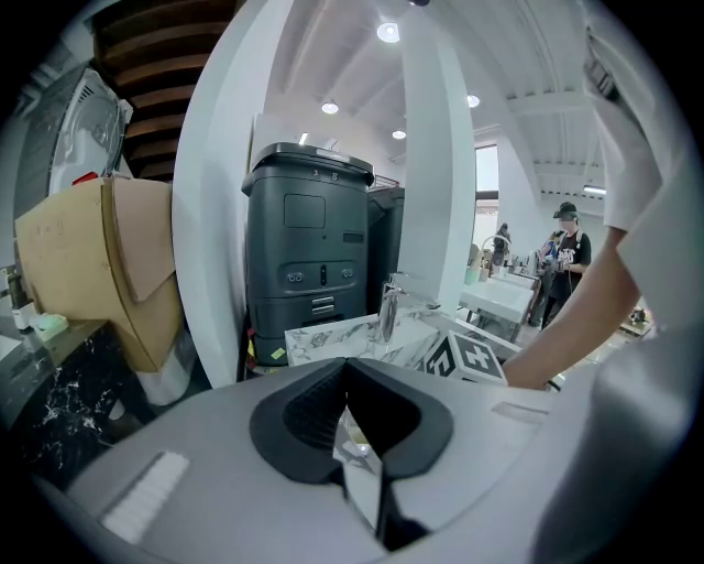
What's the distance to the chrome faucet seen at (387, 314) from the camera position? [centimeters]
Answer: 36.9 centimeters
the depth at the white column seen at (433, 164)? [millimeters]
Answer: 520 millimeters
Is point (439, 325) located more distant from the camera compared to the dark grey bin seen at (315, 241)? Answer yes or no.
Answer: no
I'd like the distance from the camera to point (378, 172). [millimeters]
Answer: 5186 millimeters
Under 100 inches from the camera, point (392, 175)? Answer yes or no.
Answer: no
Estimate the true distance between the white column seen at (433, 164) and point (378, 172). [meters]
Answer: 5.784 meters
